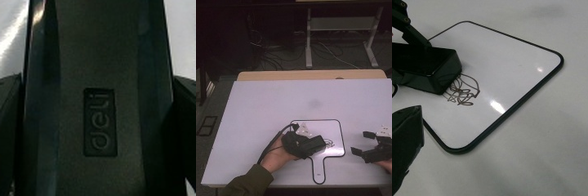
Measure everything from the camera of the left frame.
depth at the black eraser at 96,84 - 84 millimeters
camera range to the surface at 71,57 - 85 millimeters
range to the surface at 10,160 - 74 millimeters
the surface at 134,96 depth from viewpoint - 85 millimeters
